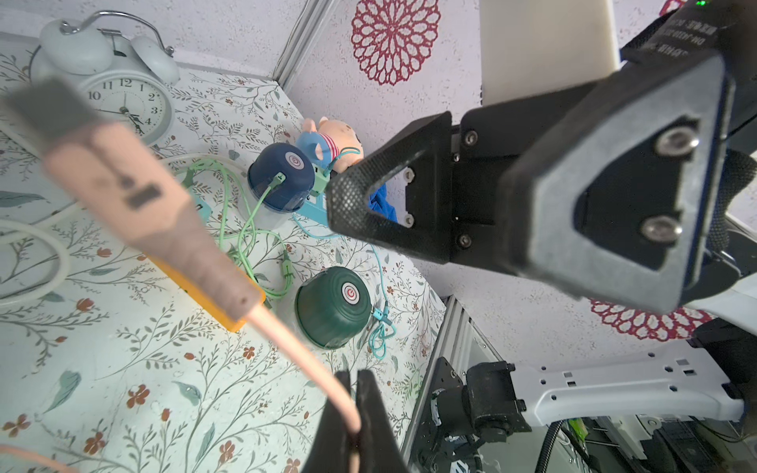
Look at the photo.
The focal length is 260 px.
<question>Before grasping the alarm clock, what lateral and vertical alignment move is needed, in inches? Format: JSON Positive means right and down.</question>
<answer>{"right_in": -9.0, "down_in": -4.1}</answer>
<question>How far should the end effector advance along its axis to be level with the alarm clock, in inches? Format: JSON</question>
<answer>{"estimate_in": 9.1}</answer>
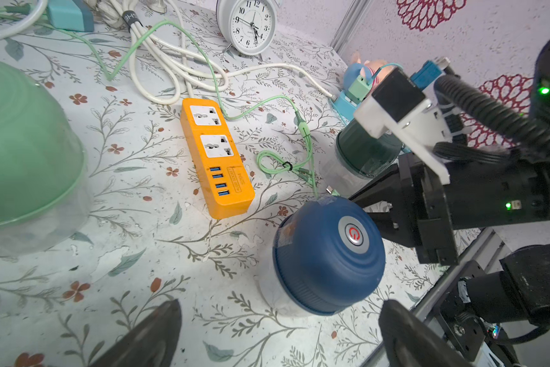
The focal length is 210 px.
<question>How far should the end effector advance along its axis to be level with the orange power strip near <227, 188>, in inches? Format: JSON</question>
<answer>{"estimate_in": 5.9}</answer>
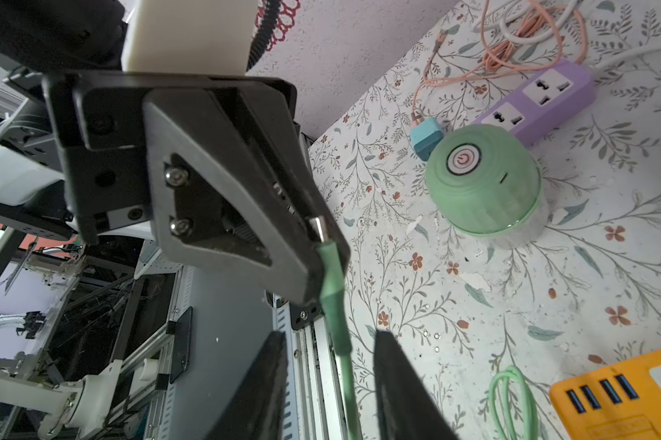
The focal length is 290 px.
<question>How far should the end effector advance along its axis to be level with the orange power strip near <623, 406>, in inches? Format: JSON</question>
<answer>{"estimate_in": 1.8}</answer>
